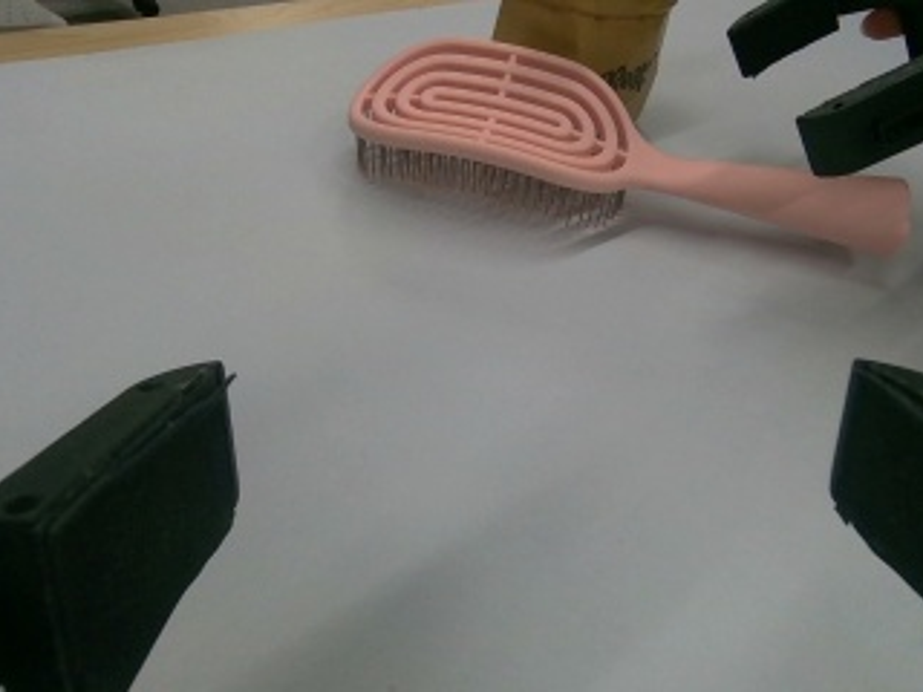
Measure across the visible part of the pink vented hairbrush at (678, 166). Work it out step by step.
Actual span ~ 21.7 cm
Edge pixels: (361, 92), (906, 220)
Apparent span = sqrt((906 - 361)**2 + (220 - 92)**2) = 560 px
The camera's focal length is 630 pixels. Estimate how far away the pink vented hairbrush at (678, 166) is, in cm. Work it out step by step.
Distance = focal length * actual span / apparent span = 630 * 21.7 / 560 = 24.4 cm
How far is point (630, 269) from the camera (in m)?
0.238
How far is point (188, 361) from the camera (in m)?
0.182
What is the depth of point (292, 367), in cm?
18.5
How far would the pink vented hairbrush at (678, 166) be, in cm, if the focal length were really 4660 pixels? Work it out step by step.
Distance = focal length * actual span / apparent span = 4660 * 21.7 / 560 = 180.6 cm
